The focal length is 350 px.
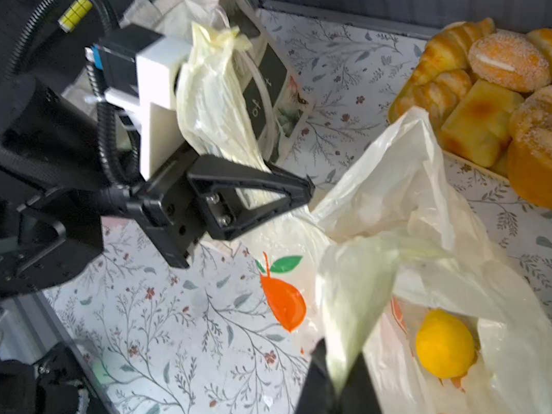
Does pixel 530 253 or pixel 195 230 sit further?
pixel 530 253

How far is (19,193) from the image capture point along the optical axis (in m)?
0.272

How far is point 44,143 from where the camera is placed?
0.255 metres

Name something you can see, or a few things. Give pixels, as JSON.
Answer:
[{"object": "yellow lemon", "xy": [445, 343]}]

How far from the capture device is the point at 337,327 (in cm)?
8.7

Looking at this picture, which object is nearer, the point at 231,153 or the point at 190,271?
the point at 231,153

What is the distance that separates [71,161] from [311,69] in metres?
0.486

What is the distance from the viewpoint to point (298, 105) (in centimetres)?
59.4

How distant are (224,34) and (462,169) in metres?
0.387

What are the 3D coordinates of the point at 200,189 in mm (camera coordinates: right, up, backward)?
(-49, 12, -249)

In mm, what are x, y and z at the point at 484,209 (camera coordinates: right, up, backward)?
(265, -4, -405)

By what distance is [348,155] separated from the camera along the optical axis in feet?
1.764

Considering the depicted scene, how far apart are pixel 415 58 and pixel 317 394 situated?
1.917 ft

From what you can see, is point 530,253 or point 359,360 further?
point 530,253

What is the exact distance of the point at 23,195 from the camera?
0.273 m

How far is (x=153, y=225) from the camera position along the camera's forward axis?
0.807 ft

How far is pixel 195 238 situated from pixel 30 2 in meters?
0.559

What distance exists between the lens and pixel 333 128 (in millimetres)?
571
